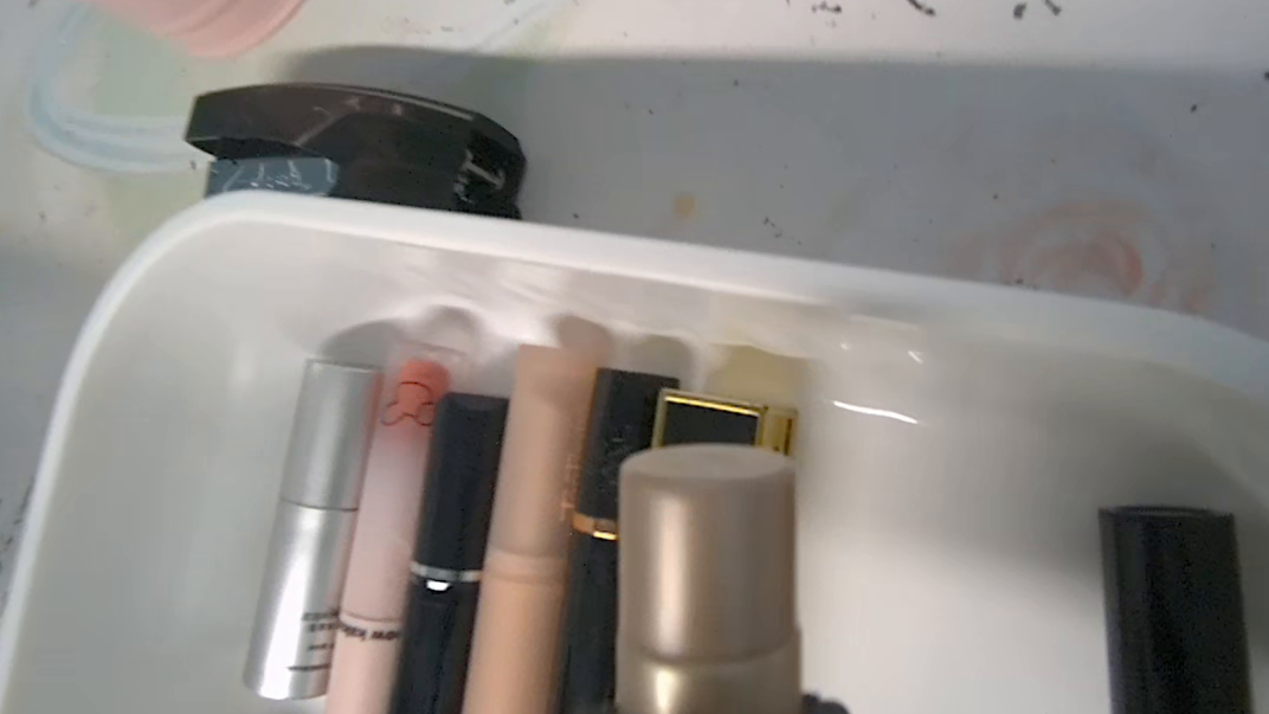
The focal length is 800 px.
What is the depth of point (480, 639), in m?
0.169
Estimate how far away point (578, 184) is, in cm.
20.8
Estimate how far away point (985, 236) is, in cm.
16.6
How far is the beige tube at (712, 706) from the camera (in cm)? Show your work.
Real size ~ 1.9 cm
Endpoints: (617, 708), (799, 705)
Apparent size = sqrt((799 - 617)**2 + (708 - 705)**2) = 182 px
Depth = focal length * real size / apparent size = 800 * 1.9 / 182 = 8.4 cm
